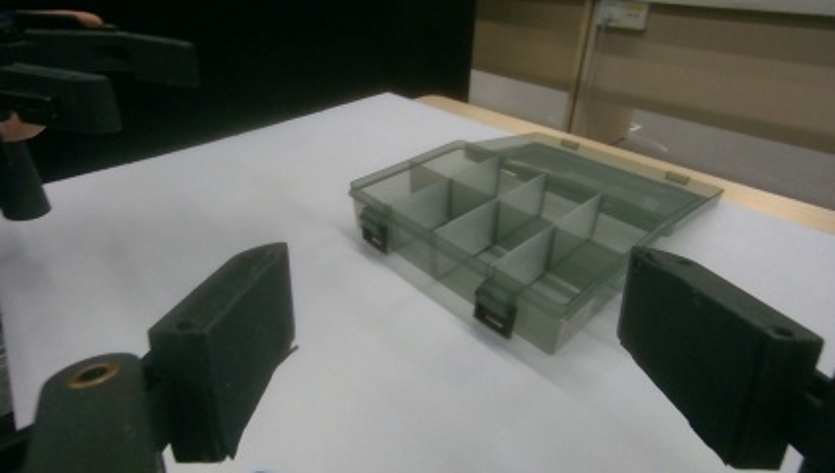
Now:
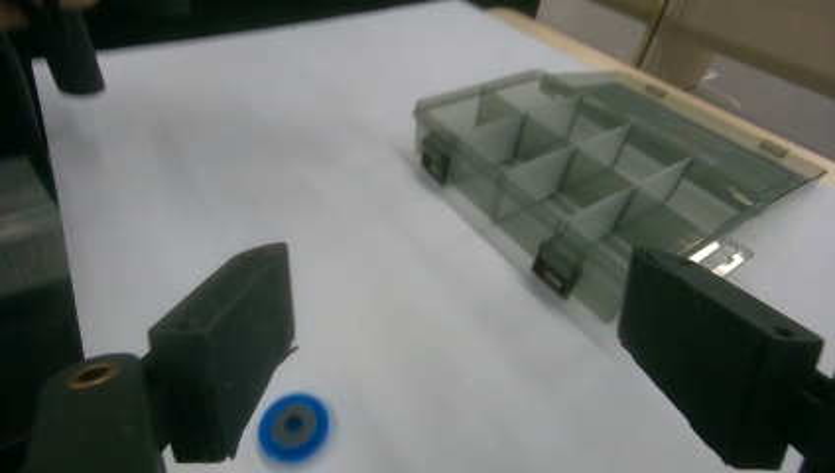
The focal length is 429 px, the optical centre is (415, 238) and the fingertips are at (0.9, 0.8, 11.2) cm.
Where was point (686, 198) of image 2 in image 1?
[607, 230]
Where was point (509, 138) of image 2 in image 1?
[440, 203]
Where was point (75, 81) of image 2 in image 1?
[22, 205]
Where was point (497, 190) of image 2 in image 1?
[431, 249]
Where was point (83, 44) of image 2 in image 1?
[26, 169]
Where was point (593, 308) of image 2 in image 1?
[536, 342]
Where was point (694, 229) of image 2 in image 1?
[619, 257]
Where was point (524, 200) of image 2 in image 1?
[459, 254]
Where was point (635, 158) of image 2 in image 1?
[557, 204]
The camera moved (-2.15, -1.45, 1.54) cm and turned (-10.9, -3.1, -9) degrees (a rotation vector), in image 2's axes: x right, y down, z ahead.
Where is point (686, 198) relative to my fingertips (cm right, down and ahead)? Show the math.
In image 1: (607, 230)
Lens distortion: small
Without the rotation = (607, 230) rotated by (10.9, 3.1, 9) degrees = (644, 180)
Shift in x = 644 - 686 = -42 px
Pixels from centre = 644 - 415 = 229 px
Depth = (focal length × move right - pixels from centre × move ahead) / shift = (429 × (-2.15) - 229 × 1.54) / (-42) = (-922.35 - 352.66) / (-42) = -1275.01 / (-42) = 30.4 cm
Right of the camera ≈ 19.4 cm
Down from the camera ≈ -2.9 cm
From the fingertips = (right, down, depth) - fingertips = (19.4, -2.9, 30.4) - (0.9, 0.8, 11.2) = (18.5, -3.7, 19.2) cm
Between the fingers? no
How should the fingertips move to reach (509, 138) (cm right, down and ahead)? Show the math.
In image 1: (440, 203)
Lens distortion: small
Without the rotation = (440, 203) rotated by (10.9, 3.1, 9) degrees = (477, 125)
Shift in x = 477 - 509 = -32 px
Pixels from centre = 477 - 415 = 62 px
Depth = (focal length × move right - pixels from centre × move ahead) / shift = (429 × (-2.15) - 62 × 1.54) / (-32) = (-922.35 - 95.48) / (-32) = -1017.83 / (-32) = 31.8 cm
Right of the camera = (x - centre x) × depth / focal length = (509 - 415) × 31.8 / 429 = 7.0 cm
Down from the camera = (y - centre y) × depth / focal length = (138 - 238) × 31.8 / 429 = -7.4 cm
From the fingertips = (right, down, depth) - fingertips = (7.0, -7.4, 31.8) - (0.9, 0.8, 11.2) = (6.1, -8.2, 20.6) cm
Between the fingers? no
